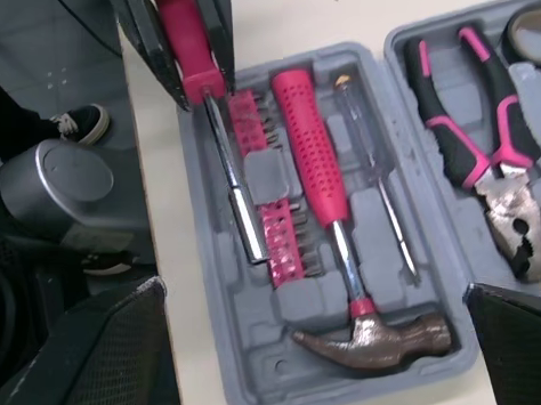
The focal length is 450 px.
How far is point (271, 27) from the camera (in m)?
0.296
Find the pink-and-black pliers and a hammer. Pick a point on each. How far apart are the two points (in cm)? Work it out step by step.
Pink-and-black pliers: pixel (497, 177), depth: about 22.8 cm
Hammer: pixel (378, 346), depth: about 20.3 cm
Gap in the image plane: about 10.6 cm
Depth gap = 22.8 - 20.3 = 2.5 cm
Straight-line distance = sqrt(gap in the image plane^2 + depth gap^2) = sqrt(10.6^2 + 2.5^2) = 10.9 cm
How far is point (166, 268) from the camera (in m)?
0.250
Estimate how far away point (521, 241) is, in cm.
21.1
